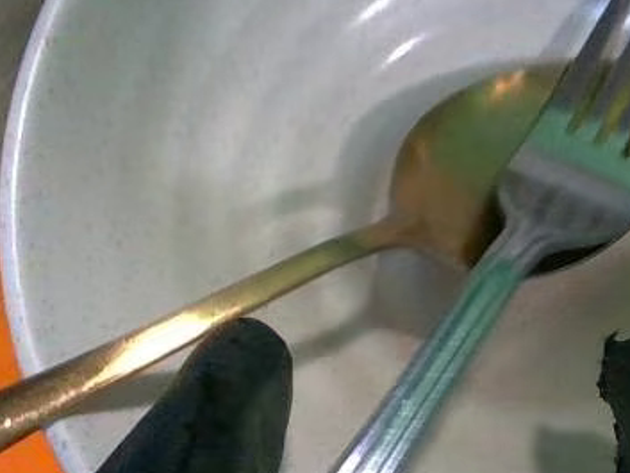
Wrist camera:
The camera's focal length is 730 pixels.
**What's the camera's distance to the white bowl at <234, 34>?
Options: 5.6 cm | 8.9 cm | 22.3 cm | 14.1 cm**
14.1 cm

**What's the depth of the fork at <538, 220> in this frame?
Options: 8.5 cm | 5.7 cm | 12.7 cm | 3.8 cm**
12.7 cm

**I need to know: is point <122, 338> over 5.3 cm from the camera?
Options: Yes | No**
Yes

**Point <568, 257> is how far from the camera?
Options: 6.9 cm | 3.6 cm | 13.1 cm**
13.1 cm

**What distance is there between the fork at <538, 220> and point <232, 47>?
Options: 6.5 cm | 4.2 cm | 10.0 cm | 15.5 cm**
6.5 cm

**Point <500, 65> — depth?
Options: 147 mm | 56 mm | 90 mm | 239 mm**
147 mm

